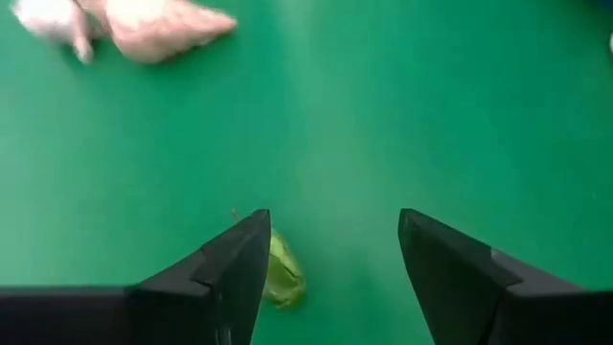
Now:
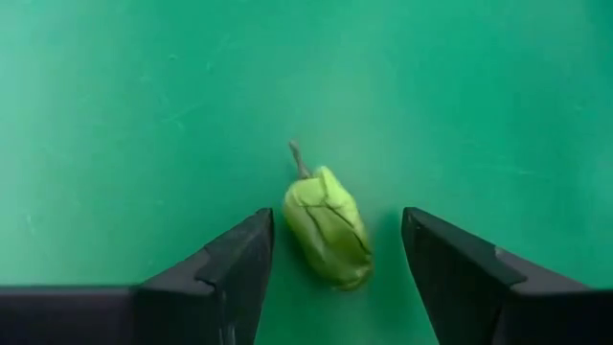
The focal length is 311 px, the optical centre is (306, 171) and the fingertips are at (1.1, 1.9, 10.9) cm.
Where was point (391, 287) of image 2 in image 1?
[324, 300]
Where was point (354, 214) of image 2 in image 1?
[281, 250]
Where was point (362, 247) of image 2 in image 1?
[290, 273]
